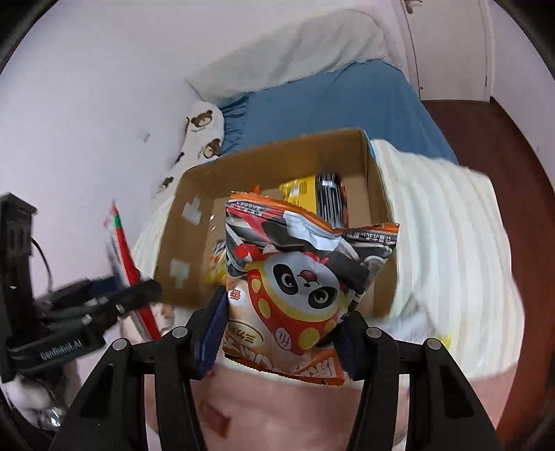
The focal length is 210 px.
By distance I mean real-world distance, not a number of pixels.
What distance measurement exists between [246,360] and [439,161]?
1.553ft

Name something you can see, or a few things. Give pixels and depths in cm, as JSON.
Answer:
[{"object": "pink-brown blanket", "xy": [295, 413], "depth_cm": 24.4}, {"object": "cream striped blanket", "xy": [447, 243], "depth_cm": 23.4}, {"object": "black packet", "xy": [319, 198], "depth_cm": 31.5}, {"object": "orange panda snack bag", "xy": [302, 288], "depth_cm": 8.5}]

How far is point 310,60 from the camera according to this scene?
1113mm

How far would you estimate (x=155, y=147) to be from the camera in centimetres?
113.4

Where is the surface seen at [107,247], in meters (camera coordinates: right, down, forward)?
(-0.855, 0.072, 0.844)

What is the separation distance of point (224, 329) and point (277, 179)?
322 millimetres

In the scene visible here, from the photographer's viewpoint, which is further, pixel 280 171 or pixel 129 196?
pixel 129 196

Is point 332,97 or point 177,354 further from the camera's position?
point 332,97

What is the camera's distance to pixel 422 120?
26.17 inches

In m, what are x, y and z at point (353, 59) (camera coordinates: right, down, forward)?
(0.540, -1.193, 1.032)

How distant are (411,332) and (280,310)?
0.245 metres

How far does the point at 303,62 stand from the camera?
3.716 ft

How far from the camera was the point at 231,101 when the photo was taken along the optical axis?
1.420 m

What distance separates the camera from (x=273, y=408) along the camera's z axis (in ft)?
0.855

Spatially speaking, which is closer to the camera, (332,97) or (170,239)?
(170,239)

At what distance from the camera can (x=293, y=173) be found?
1.186 ft

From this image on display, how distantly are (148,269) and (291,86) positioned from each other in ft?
4.565

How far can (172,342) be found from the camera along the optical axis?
0.227 ft
